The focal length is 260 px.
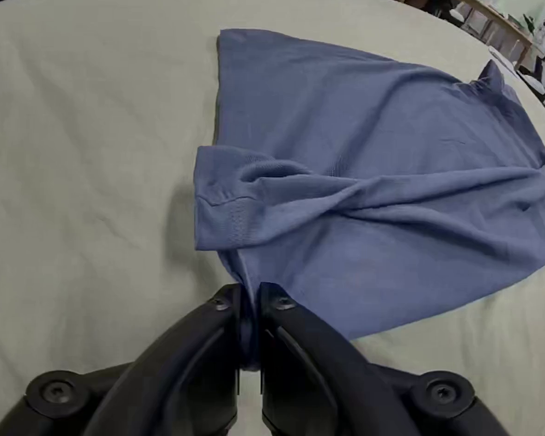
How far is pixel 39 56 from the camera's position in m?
0.19

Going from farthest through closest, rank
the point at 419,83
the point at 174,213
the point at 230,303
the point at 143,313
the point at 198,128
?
the point at 419,83 > the point at 198,128 > the point at 174,213 > the point at 143,313 > the point at 230,303

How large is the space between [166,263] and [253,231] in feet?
0.18

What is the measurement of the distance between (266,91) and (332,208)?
0.427 feet

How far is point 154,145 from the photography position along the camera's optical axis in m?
0.18

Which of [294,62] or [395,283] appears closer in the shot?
[395,283]

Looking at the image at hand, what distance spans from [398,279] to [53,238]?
0.729 feet

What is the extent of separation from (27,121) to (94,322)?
7.54 inches

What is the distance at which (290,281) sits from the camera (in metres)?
0.14

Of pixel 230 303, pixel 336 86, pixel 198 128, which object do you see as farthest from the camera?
pixel 336 86

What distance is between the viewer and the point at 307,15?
0.36 meters

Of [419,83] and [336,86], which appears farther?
[419,83]

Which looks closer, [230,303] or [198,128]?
[230,303]

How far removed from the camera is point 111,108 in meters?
0.18

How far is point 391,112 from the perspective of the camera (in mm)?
228

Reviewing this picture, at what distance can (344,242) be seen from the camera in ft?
0.53

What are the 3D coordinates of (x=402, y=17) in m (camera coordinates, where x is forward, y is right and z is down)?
(0.524, 0.380, -0.525)

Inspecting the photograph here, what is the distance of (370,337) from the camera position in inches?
5.57

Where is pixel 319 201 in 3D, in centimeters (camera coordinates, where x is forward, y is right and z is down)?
(15.6, 2.8, -1.0)

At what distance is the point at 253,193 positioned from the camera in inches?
5.86

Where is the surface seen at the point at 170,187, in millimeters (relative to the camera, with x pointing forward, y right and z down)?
(166, -68, -19)

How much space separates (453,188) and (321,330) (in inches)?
7.28

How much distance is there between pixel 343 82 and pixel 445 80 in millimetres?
216
